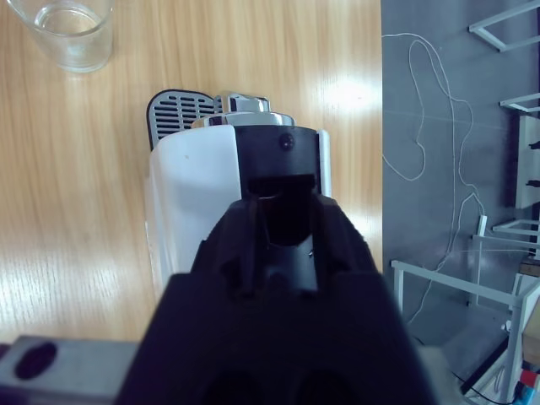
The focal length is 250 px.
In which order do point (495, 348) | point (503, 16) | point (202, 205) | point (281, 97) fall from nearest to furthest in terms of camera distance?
1. point (202, 205)
2. point (281, 97)
3. point (503, 16)
4. point (495, 348)

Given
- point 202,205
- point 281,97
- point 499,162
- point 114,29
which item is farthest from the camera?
point 499,162

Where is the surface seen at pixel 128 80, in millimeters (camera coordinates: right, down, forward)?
(-159, -144, 266)

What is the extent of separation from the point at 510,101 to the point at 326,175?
3456 mm

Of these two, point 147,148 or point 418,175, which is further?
point 418,175

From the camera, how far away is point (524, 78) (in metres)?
2.76

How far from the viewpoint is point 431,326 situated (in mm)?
2150

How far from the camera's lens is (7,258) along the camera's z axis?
228mm

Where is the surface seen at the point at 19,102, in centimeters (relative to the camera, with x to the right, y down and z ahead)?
(-23.8, -10.4, 22.2)

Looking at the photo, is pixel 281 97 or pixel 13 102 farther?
pixel 281 97

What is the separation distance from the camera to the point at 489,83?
90.67 inches

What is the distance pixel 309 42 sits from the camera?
37.8cm

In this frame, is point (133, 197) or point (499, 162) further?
point (499, 162)

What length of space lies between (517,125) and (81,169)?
3.94 m

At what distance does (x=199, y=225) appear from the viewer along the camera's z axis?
12.1cm

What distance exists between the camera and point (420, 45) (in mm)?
1709

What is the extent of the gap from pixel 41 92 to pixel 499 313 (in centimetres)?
412.7

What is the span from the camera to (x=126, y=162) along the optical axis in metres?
0.27

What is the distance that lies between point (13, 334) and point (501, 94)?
3615 mm

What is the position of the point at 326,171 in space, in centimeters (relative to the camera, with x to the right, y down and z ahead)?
(2.8, -2.4, 14.1)

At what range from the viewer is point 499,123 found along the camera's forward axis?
248.7cm

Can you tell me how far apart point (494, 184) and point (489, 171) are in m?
0.17

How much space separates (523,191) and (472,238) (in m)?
1.06
